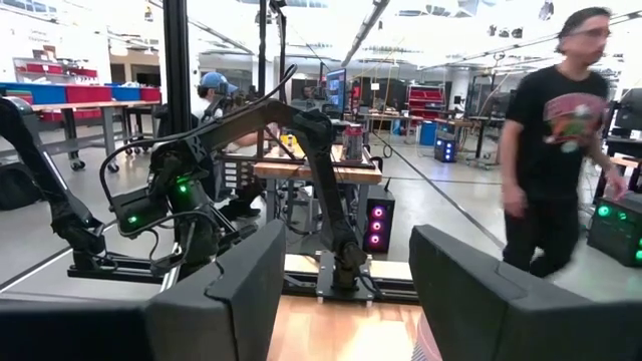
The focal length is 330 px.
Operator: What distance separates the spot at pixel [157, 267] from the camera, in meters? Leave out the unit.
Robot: 0.521
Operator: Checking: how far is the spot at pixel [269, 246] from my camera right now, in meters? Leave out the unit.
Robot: 0.083
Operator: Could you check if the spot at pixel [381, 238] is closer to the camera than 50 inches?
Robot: no
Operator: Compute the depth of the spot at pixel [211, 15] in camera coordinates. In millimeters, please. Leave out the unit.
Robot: 4575
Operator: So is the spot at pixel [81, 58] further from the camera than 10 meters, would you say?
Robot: no
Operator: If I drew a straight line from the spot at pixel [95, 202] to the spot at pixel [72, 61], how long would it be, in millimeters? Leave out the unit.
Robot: 2517
